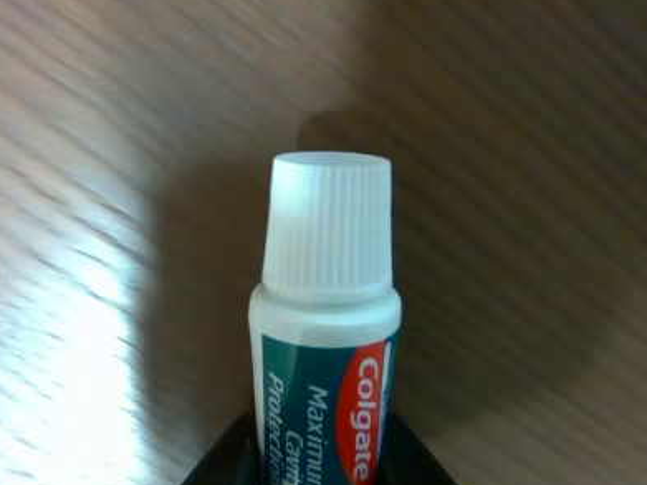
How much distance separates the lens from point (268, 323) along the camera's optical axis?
6.6 centimetres

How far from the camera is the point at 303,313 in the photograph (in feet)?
0.212

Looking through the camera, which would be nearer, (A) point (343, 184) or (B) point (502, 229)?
(A) point (343, 184)

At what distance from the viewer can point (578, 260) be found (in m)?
0.091

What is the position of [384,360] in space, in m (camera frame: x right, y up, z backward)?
(0.008, -0.015, -0.068)

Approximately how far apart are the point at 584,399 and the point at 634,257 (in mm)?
28

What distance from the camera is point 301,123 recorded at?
8.1cm

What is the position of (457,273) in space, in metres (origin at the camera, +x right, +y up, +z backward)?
(0.022, -0.005, -0.090)

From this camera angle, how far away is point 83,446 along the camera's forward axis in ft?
0.302

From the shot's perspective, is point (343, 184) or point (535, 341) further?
point (535, 341)

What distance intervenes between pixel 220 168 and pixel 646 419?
9.0cm

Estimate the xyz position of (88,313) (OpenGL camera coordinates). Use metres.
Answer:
(-0.038, -0.012, -0.086)

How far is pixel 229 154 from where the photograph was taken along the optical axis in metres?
0.082

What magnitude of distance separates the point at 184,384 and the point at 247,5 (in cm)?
6.1

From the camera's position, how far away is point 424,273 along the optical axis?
0.294 feet

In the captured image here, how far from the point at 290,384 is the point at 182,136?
0.131 ft

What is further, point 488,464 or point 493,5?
point 488,464

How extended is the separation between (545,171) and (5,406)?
98mm

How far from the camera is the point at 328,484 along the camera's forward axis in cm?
7.0

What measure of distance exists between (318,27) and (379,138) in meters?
0.018

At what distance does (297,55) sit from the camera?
79mm
